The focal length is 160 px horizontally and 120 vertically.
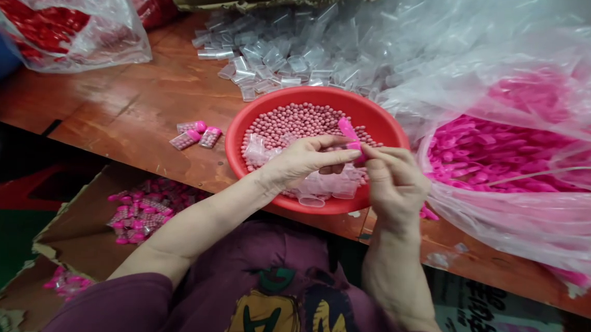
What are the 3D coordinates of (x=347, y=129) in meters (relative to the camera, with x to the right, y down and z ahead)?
(0.063, -0.060, 0.218)

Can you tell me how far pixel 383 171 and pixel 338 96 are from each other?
256 mm

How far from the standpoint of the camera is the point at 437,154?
475mm

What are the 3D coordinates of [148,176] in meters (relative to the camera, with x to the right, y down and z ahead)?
(-0.612, 0.057, 0.590)

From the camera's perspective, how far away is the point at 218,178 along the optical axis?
0.36 meters

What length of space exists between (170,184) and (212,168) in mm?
425

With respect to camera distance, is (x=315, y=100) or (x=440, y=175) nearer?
(x=315, y=100)

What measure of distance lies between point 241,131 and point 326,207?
0.24 meters

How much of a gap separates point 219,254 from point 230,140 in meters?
0.30

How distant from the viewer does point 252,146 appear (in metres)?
0.32

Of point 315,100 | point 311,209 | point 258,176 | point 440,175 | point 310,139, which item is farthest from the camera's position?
point 440,175

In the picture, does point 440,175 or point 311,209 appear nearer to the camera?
point 311,209

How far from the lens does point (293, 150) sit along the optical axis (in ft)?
0.70

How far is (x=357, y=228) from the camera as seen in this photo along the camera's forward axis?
38.5 centimetres

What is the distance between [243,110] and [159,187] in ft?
2.03

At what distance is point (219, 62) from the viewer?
48.4 centimetres

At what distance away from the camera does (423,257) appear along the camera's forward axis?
0.39 metres

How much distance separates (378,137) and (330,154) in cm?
22.0

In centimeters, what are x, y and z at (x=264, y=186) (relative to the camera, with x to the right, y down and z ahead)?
(-4.1, 3.5, 21.0)

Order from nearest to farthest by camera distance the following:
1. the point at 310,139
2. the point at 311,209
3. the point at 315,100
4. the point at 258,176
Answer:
the point at 258,176 < the point at 310,139 < the point at 311,209 < the point at 315,100

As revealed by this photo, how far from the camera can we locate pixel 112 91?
38.6cm

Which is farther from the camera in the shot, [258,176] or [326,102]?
[326,102]

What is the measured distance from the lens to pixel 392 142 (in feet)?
1.16
